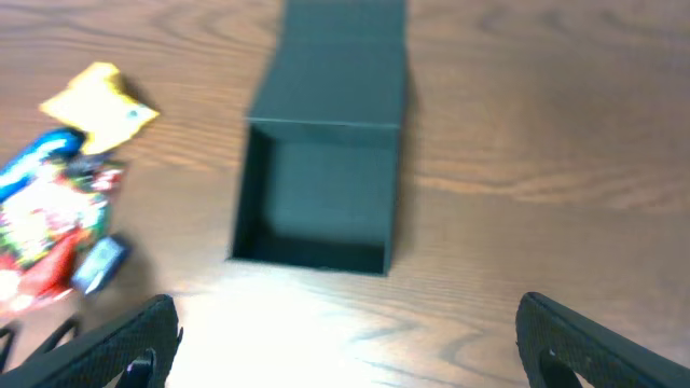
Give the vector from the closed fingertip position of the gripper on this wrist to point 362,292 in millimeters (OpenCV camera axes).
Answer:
(29, 103, 386)

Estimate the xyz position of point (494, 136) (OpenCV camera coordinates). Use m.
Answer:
(0.216, -0.079, 0.492)

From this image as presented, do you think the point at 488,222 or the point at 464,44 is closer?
the point at 488,222

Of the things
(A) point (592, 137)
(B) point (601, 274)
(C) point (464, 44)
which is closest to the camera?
(B) point (601, 274)

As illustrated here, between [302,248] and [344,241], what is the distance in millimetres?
61

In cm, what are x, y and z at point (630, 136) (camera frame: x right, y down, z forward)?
(39.0, -7.6, 46.8)

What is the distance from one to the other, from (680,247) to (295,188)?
50.7 centimetres

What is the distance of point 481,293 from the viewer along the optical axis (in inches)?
18.13

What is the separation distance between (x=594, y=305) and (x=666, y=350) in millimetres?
90

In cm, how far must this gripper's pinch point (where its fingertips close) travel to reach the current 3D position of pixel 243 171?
39.0

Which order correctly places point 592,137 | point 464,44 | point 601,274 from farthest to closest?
point 464,44, point 592,137, point 601,274

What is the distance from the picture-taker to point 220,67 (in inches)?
22.32

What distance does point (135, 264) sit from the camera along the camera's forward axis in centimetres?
53.0

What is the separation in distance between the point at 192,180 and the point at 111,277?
190 millimetres

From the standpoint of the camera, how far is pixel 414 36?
53.2cm

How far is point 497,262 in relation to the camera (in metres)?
0.464

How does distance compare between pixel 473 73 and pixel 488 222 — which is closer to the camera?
pixel 488 222

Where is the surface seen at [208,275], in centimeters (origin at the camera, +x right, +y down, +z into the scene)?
(-19.5, 12.2, 51.3)

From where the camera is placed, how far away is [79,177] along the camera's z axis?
536mm

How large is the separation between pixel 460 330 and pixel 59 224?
0.601m

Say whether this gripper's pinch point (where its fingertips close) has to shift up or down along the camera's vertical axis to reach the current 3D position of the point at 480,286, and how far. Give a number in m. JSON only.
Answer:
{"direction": "down", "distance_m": 0.090}

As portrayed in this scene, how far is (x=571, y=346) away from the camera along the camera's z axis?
0.070 m

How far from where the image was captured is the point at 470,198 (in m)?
0.482

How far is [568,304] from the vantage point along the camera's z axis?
0.445 meters

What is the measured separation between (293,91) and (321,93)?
3.9cm

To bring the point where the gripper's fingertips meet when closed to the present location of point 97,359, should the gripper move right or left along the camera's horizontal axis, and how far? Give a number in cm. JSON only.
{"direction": "left", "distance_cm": 4.9}

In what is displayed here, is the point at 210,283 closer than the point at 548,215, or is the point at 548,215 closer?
the point at 548,215
